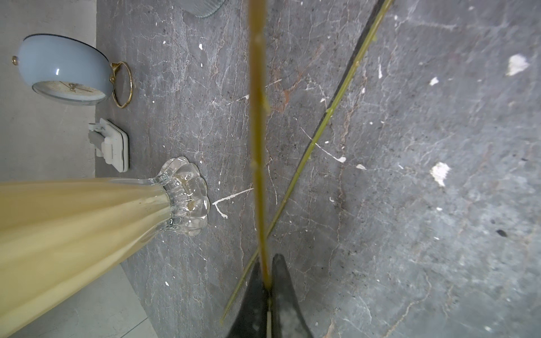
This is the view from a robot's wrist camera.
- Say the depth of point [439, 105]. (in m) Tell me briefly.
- Close to 0.098 m.
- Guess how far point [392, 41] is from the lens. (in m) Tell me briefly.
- Approximately 0.105 m.
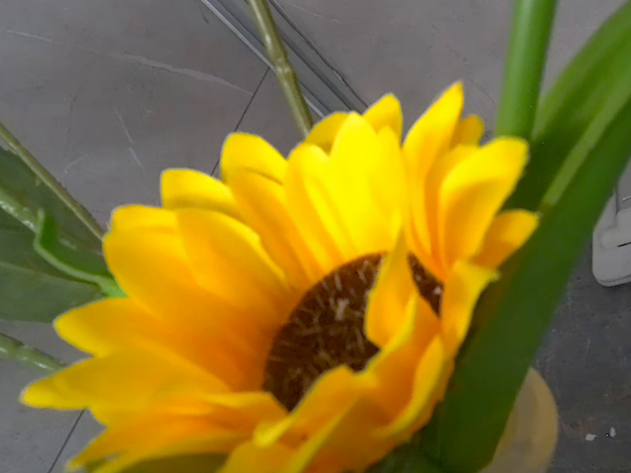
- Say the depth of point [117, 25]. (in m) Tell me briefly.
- Close to 0.519 m.
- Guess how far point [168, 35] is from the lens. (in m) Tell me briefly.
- Approximately 0.540 m.
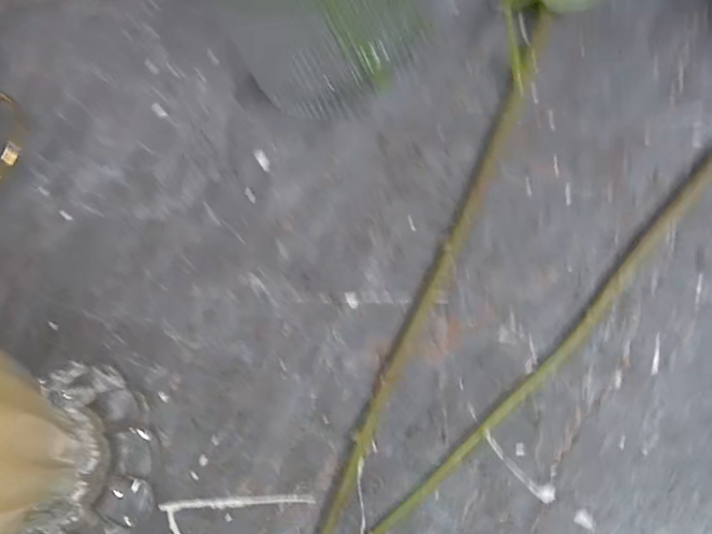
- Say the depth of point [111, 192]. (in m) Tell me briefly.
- Close to 0.364 m.
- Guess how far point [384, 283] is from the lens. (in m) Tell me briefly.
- Approximately 0.308 m.
